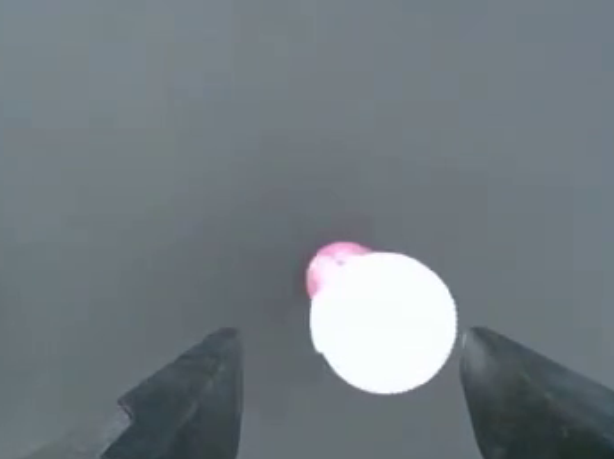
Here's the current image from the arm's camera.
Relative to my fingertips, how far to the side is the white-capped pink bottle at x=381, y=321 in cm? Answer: From here, 0.5 centimeters to the right.
